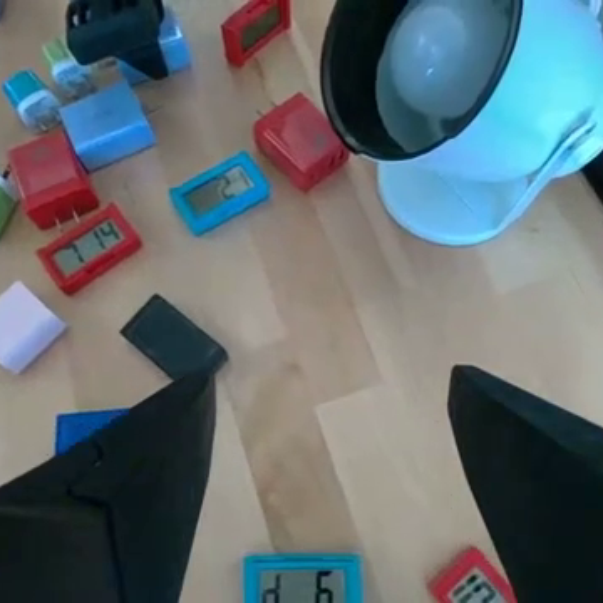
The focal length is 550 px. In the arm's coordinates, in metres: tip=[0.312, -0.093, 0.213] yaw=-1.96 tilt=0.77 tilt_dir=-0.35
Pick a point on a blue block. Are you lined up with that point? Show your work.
Blue block: pixel (109, 131)
Where the gripper would land if it went straight down: (322, 484)
Error right in the picture ≈ -0.146 m
Error up in the picture ≈ 0.238 m
Picture right, in the arm's axes = (cos(yaw), sin(yaw)) = (cos(-1.96), sin(-1.96)) = (-0.379, -0.925)
Picture up, in the arm's axes = (-sin(yaw), cos(yaw)) = (0.925, -0.379)
Move = error right × picture right + error up × picture up = -0.146 × (-0.379, -0.925) + 0.238 × (0.925, -0.379) = (0.275, 0.045) m
Target = tip + move = (0.312, -0.093) + (0.275, 0.045) = (0.587, -0.048) m
Length of the move = √(0.275² + 0.045²) = 0.279 m
Lined up (within 0.02 m)? 0.279 ≥ 0.02, so no
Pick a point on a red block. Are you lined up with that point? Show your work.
Red block: pixel (49, 175)
Where the gripper would land if it went straight down: (322, 484)
Error right in the picture ≈ -0.184 m
Error up in the picture ≈ 0.202 m
Picture right, in the arm's axes = (cos(yaw), sin(yaw)) = (cos(-1.96), sin(-1.96)) = (-0.379, -0.925)
Picture up, in the arm's axes = (-sin(yaw), cos(yaw)) = (0.925, -0.379)
Move = error right × picture right + error up × picture up = -0.184 × (-0.379, -0.925) + 0.202 × (0.925, -0.379) = (0.257, 0.094) m
Target = tip + move = (0.312, -0.093) + (0.257, 0.094) = (0.569, 0.001) m
Length of the move = √(0.257² + 0.094²) = 0.274 m
Lined up (within 0.02 m)? 0.274 ≥ 0.02, so no
